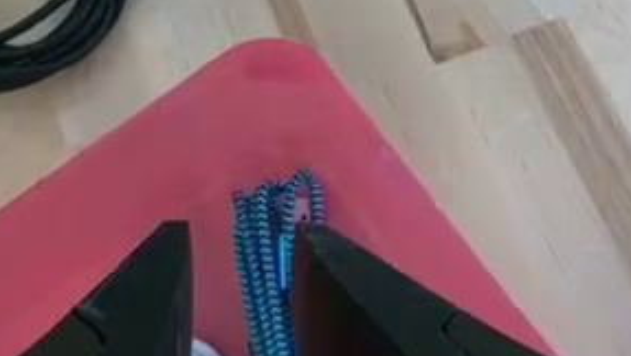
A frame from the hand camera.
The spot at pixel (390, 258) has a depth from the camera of 23.4 centimetres.
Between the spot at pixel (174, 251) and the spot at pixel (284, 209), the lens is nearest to the spot at pixel (174, 251).
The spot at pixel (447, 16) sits 25.3 centimetres from the camera.
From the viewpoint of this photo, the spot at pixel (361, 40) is 25.4 centimetres away.
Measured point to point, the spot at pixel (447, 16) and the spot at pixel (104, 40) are 12.4 centimetres apart.
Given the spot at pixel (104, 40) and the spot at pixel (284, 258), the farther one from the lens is the spot at pixel (104, 40).
